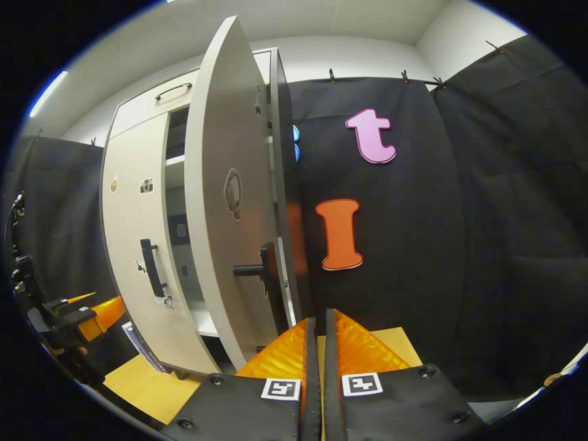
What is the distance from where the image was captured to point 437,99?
0.603 metres

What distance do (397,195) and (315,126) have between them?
1.182 feet

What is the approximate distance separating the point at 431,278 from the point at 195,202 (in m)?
0.738

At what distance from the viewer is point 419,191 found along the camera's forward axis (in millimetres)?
604

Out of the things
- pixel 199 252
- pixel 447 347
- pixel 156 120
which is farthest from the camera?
pixel 447 347

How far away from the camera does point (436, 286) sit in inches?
23.18

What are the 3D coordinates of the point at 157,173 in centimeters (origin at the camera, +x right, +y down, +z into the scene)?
(-19.0, -7.4, 24.7)

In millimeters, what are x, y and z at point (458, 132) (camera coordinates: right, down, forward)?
(602, -385, 563)

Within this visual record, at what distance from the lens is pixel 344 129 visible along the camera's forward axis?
614 millimetres

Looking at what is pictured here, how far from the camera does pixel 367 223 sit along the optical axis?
23.85 inches

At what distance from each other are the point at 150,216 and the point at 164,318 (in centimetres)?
17.8

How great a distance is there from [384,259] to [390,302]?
6.72 inches

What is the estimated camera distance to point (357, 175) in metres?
0.611

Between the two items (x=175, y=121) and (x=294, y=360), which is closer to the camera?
(x=294, y=360)

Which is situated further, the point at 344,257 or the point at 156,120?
the point at 344,257

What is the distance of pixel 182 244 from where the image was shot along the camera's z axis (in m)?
0.610

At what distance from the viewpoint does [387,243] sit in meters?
0.601

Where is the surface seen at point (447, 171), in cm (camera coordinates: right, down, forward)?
(53.9, -20.6, 60.0)

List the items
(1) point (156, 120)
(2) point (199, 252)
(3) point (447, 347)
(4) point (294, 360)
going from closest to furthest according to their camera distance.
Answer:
(4) point (294, 360), (2) point (199, 252), (1) point (156, 120), (3) point (447, 347)

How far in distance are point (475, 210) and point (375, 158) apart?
1.409 ft

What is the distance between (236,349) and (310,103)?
0.760 m

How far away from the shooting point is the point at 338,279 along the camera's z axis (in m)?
0.610

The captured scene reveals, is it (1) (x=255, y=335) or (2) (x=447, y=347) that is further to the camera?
(2) (x=447, y=347)
